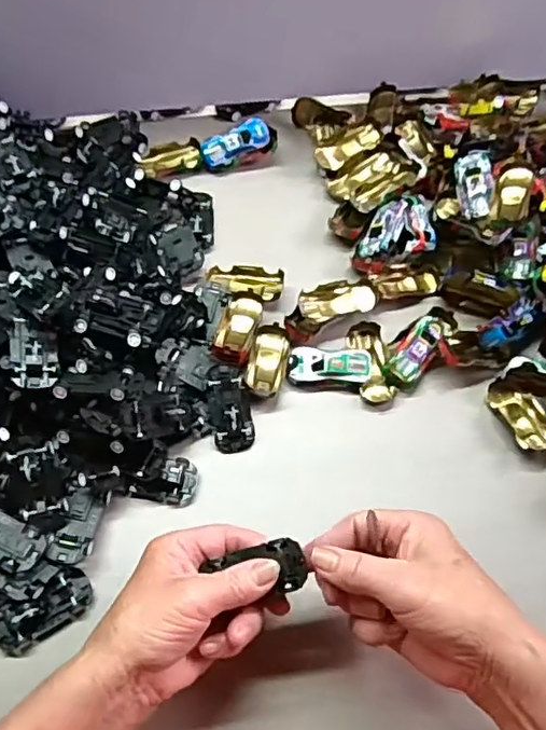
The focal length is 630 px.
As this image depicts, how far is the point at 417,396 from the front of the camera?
487 mm

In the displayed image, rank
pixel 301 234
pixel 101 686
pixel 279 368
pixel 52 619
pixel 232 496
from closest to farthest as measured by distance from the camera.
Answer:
pixel 101 686 < pixel 52 619 < pixel 232 496 < pixel 279 368 < pixel 301 234

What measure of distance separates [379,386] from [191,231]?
0.680 ft

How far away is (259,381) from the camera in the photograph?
483 millimetres

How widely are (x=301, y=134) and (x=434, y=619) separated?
477 mm

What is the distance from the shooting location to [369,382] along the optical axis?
48.8 cm

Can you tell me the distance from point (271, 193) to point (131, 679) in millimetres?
428

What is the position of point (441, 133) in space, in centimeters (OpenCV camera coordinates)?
(14.5, -19.8, 58.1)

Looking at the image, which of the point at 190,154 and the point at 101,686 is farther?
the point at 190,154

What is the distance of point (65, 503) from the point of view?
40.3 cm

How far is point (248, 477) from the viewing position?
44.6 centimetres

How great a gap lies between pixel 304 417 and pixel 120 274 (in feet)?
0.610

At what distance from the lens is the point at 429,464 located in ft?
1.490

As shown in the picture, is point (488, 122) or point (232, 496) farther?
point (488, 122)

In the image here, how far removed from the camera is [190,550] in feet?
1.168

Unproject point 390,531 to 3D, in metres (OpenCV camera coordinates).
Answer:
(0.066, 0.094, 0.348)

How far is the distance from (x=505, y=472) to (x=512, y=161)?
0.836 feet

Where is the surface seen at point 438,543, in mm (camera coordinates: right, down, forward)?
(88, 96, 330)

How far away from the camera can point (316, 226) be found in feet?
1.857

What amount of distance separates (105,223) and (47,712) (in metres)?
0.368

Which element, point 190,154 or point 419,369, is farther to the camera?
point 190,154

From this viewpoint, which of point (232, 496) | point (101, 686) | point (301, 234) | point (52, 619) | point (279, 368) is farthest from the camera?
point (301, 234)

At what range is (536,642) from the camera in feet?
0.974
